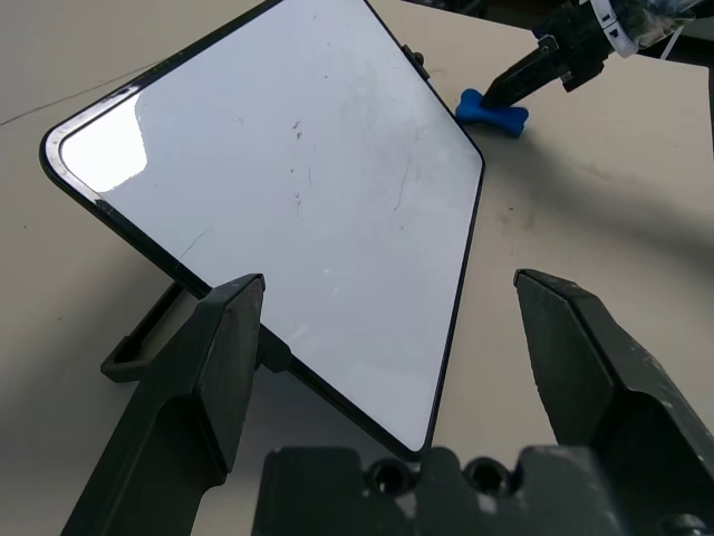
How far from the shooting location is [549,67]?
37.0 cm

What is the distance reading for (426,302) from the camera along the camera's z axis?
0.860 feet

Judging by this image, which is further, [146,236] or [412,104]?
[412,104]

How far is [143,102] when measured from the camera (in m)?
0.173

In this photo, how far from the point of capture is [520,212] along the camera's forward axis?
0.360 m

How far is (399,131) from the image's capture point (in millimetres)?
314

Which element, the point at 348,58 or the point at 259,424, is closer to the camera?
the point at 259,424

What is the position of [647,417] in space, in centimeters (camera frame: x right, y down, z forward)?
(4.7, 2.4, 7.1)

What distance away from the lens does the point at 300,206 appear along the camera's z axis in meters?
0.216

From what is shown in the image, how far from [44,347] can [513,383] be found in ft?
0.845

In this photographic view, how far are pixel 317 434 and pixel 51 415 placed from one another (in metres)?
0.127

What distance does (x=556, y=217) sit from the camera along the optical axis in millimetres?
360

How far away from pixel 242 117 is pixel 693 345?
0.301m

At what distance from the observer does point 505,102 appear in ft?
1.375

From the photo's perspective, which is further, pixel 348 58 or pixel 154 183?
pixel 348 58

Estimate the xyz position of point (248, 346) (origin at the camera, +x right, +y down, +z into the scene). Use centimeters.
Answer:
(-2.6, 1.8, 10.3)

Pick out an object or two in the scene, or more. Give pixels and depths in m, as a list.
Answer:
- blue eraser (491, 115): 0.435 m

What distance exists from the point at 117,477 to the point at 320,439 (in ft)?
0.533
